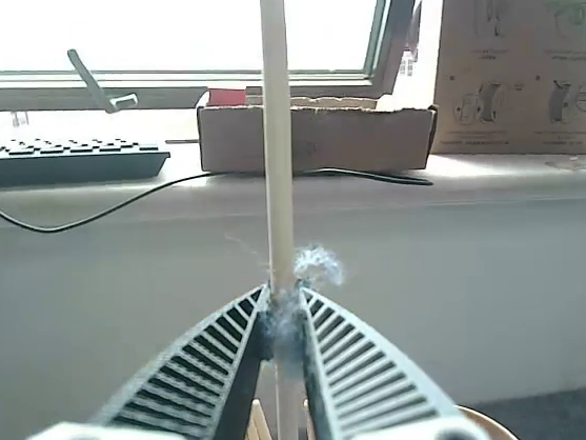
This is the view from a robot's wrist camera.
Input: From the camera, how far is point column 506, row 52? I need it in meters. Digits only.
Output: 0.43
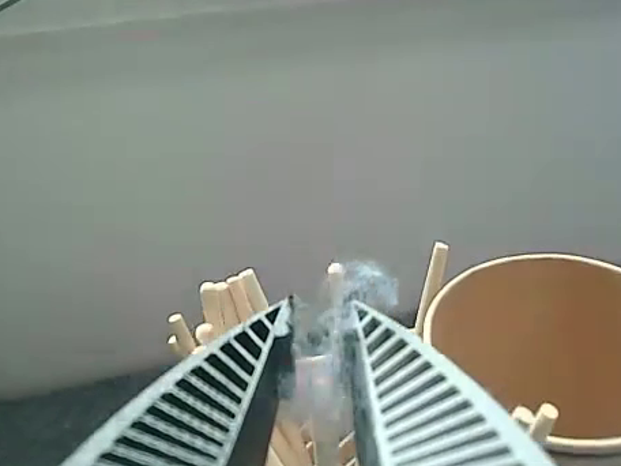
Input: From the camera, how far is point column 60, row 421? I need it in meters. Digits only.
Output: 0.40
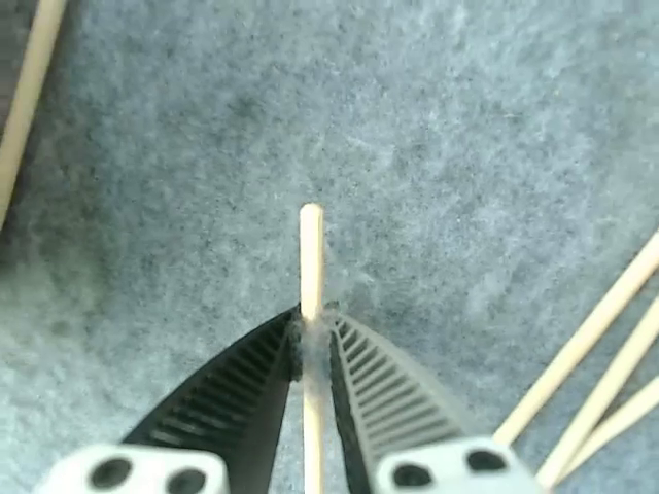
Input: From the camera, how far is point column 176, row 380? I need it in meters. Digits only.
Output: 0.16
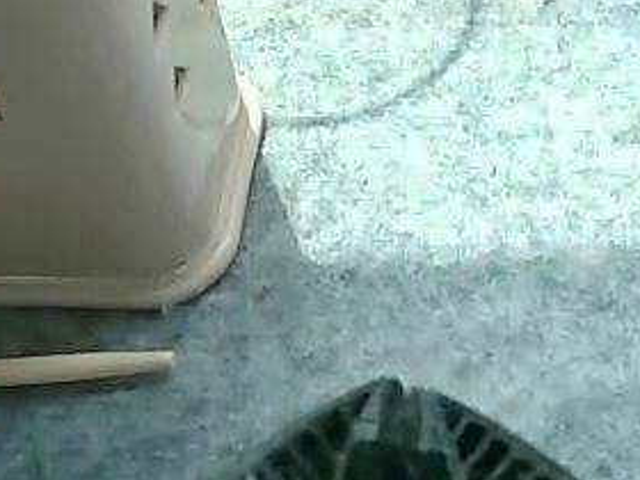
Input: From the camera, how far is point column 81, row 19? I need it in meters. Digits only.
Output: 0.18
